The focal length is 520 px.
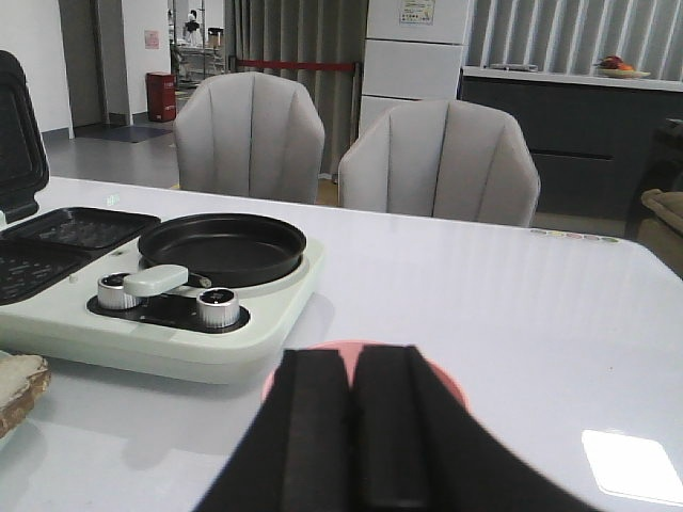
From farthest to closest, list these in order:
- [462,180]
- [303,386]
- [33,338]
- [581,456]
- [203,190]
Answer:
[203,190]
[462,180]
[33,338]
[581,456]
[303,386]

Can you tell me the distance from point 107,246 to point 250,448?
0.52m

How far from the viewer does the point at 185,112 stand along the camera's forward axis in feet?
5.55

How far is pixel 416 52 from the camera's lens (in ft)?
10.15

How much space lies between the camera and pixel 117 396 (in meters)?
0.41

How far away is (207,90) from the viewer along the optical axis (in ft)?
5.72

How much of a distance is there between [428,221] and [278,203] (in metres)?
0.27

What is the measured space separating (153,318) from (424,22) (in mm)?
3000

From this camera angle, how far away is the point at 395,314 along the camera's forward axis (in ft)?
1.88

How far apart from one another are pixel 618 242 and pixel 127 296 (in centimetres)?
74.4

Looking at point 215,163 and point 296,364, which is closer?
point 296,364

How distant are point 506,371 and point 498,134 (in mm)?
906

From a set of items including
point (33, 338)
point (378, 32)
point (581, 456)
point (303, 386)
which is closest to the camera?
point (303, 386)

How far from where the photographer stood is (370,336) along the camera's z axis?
0.52 meters

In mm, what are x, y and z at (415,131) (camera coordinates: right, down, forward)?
(196, -285, 1339)

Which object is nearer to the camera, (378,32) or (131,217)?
(131,217)

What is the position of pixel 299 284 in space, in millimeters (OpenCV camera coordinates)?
(-37, 38, 489)

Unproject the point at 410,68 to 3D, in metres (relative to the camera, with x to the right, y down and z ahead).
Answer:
(0.425, -1.040, 3.135)

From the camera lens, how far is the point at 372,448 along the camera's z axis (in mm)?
84

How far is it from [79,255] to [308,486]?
19.89 inches

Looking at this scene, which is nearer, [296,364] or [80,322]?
[296,364]

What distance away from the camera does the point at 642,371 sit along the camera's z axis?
0.50 meters

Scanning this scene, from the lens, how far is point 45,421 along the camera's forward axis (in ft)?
1.25
